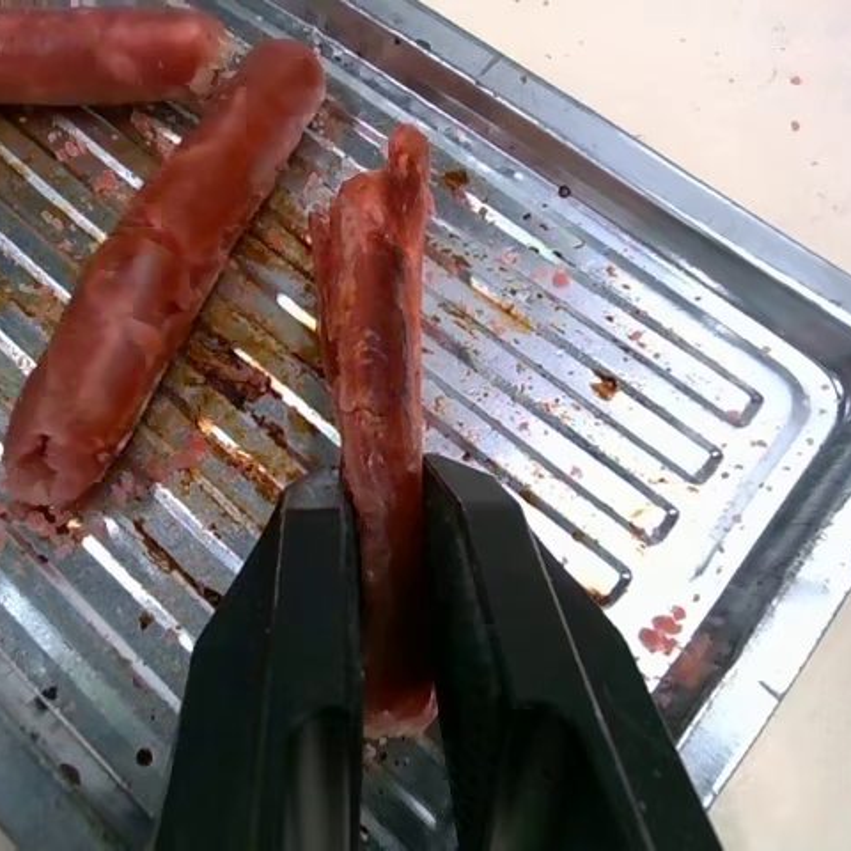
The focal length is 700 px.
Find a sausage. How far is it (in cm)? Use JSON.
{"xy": [149, 279], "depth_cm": 11.1}
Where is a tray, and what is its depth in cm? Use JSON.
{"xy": [688, 394], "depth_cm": 12.8}
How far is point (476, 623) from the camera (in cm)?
6.4
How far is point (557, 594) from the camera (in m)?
0.07
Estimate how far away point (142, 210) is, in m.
0.12
